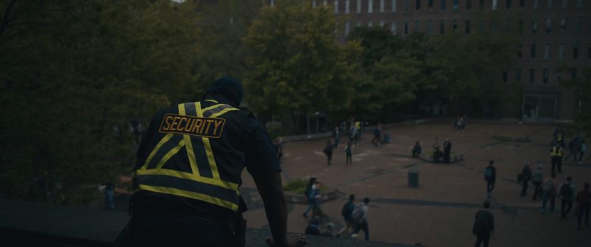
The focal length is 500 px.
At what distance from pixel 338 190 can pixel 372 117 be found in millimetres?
27442

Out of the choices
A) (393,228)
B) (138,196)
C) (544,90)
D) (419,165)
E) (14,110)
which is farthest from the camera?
(544,90)

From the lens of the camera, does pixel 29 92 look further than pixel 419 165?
No

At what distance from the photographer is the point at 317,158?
1073 inches

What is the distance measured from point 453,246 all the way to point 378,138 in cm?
2055

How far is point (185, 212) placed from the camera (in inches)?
78.5

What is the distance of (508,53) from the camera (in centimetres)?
5353

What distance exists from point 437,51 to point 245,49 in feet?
82.7

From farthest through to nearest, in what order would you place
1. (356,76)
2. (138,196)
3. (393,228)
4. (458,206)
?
(356,76)
(458,206)
(393,228)
(138,196)

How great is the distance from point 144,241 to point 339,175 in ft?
68.1

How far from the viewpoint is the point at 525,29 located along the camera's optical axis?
59062 millimetres

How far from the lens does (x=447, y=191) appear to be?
1933cm

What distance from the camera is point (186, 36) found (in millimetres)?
21406

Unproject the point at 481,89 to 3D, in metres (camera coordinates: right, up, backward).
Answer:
(20.02, 3.66, -53.84)

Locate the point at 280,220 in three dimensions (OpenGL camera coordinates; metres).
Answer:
(-0.07, -0.45, -2.31)

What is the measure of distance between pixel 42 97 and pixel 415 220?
10.8 m

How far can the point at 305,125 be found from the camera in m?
44.7

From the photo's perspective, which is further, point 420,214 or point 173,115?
point 420,214

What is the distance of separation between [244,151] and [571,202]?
15054mm

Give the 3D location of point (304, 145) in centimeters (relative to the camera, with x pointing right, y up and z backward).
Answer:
(59, -142, -3225)

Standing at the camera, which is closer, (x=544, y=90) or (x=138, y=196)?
(x=138, y=196)

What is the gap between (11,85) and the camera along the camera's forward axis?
331 inches

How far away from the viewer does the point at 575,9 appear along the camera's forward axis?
56594mm
